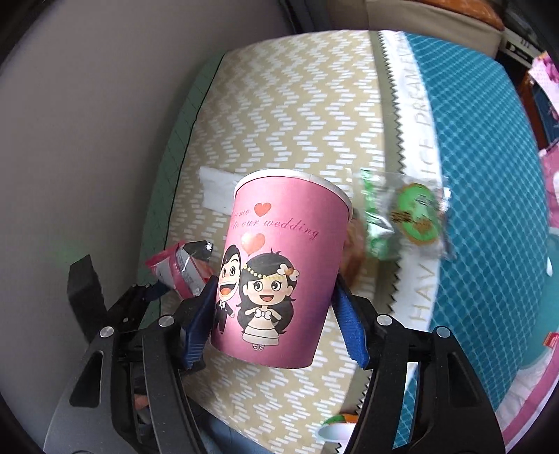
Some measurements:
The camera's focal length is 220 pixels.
In camera depth, does carrying the white tissue at (218, 183) to the pink paper cup at (290, 218) take it farther from the lens or closer to the lens?
Answer:
closer
Is the pink paper cup at (290, 218) too wide to fit between gripper fingers opened all the way to 100 mm?
Answer:
no
